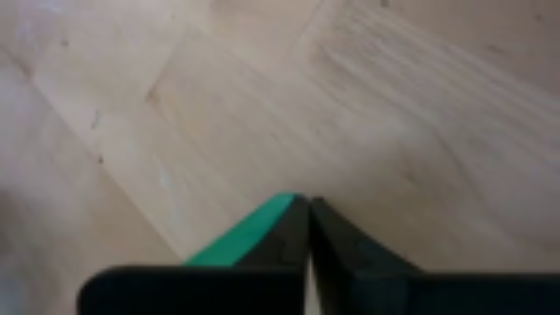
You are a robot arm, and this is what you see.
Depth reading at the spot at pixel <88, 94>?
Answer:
Approx. 148 millimeters
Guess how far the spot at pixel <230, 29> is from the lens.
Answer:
Approx. 119 millimeters
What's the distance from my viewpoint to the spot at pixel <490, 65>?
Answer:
Approx. 88 millimeters
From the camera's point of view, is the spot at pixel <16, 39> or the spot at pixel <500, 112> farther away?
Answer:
The spot at pixel <16, 39>
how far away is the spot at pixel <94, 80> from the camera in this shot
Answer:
Approx. 146 millimeters
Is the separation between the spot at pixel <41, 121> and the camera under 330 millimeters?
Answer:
Yes
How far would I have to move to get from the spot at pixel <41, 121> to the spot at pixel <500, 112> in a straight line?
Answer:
Approx. 220 millimeters
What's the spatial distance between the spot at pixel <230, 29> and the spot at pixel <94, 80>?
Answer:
Approx. 82 millimeters
